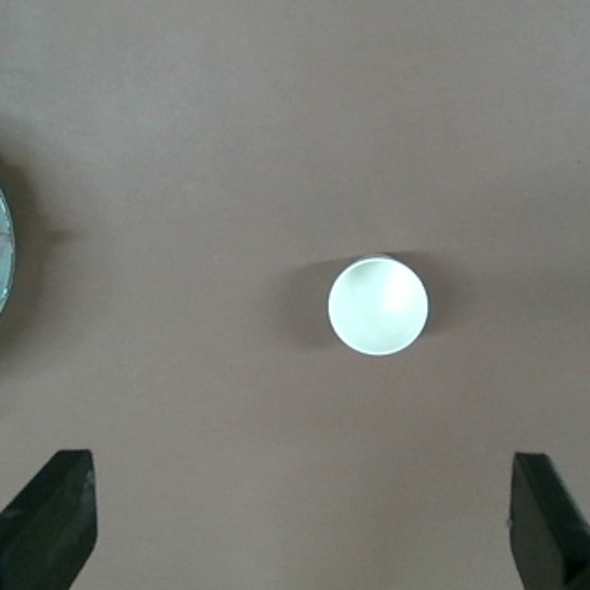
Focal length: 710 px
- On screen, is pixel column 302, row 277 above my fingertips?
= yes
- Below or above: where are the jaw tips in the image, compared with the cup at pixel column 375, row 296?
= below
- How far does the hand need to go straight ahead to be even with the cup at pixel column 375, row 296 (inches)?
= 16.0
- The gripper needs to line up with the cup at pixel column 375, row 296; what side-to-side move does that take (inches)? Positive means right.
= +1.3
